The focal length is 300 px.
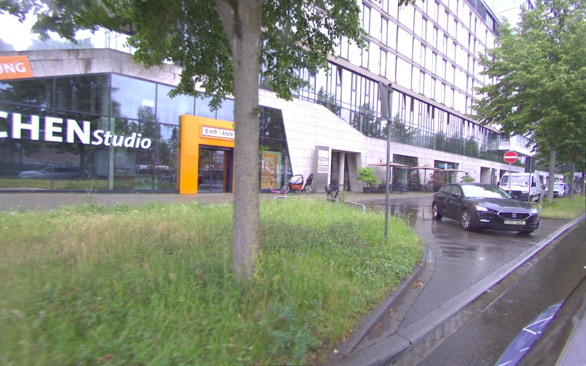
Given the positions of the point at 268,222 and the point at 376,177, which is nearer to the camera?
the point at 268,222

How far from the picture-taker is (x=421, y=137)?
34538 millimetres

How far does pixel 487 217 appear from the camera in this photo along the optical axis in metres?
8.34

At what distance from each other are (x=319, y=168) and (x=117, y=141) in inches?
511

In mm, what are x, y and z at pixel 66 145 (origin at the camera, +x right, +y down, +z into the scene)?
(-9398, -1378, 12828)

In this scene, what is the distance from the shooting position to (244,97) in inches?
129

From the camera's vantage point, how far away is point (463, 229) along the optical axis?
8983 mm

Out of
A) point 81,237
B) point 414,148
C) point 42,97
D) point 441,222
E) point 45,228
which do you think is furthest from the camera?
point 414,148

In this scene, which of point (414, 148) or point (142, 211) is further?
point (414, 148)

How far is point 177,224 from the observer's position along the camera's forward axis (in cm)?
645

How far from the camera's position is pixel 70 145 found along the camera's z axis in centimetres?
1282

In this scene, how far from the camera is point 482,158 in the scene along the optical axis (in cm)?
4838

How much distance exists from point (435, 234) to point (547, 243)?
2452 millimetres

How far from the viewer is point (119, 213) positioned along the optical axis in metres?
6.79

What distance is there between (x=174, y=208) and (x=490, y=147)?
6430 centimetres

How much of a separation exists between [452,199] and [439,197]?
4.05ft

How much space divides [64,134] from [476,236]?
50.8ft

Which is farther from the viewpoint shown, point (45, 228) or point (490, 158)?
point (490, 158)

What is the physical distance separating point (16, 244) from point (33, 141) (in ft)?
33.7

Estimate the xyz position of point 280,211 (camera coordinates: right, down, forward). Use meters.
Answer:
(-0.24, 0.92, 8.96)

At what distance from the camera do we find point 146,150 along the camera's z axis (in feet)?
48.7

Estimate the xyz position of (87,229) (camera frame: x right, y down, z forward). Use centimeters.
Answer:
(-342, 82, 514)

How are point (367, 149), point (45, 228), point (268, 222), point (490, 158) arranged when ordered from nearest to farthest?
point (45, 228) → point (268, 222) → point (367, 149) → point (490, 158)
